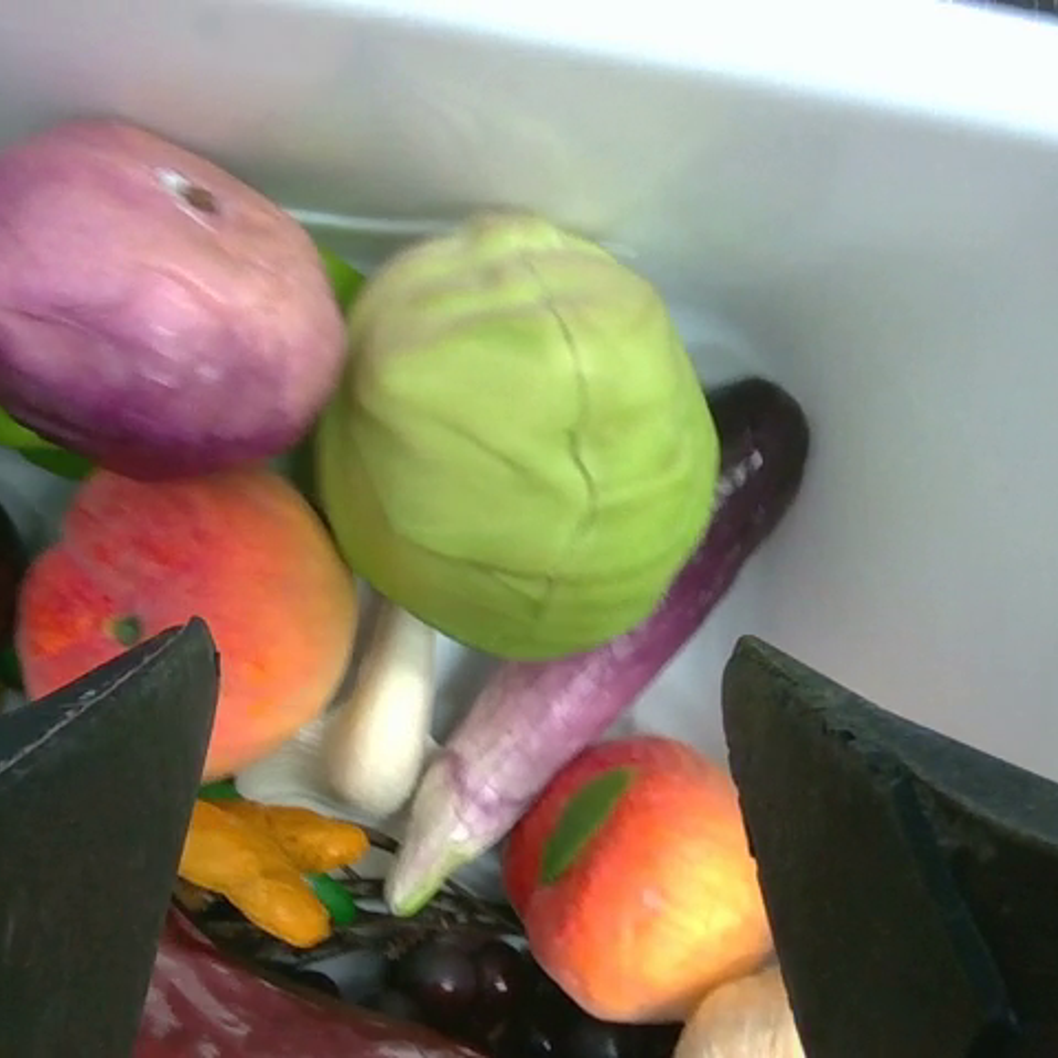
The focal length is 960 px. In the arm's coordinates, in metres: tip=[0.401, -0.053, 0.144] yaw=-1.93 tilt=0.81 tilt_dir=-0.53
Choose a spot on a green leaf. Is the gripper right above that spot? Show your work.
Green leaf: at (594, 803)
Going straight down, the gripper lands at: (426, 606)
Gap right in the image ≈ 0.044 m
Gap up in the image ≈ -0.054 m
Image right, in the arm's axes = (cos(yaw), sin(yaw)) = (cos(-1.93), sin(-1.93)) = (-0.352, -0.936)
Image up, in the arm's axes = (-sin(yaw), cos(yaw)) = (0.936, -0.352)
Move = gap right × image right + gap up × image up = 0.044 × (-0.352, -0.936) + (-0.054) × (0.936, -0.352) = (-0.066, -0.022) m
Target = tip + move = (0.401, -0.053) + (-0.066, -0.022) = (0.335, -0.075) m
Length of the move = √((-0.066)² + (-0.022)²) = 0.070 m
Lined up (within 0.02 m)? 0.070 ≥ 0.02, so no
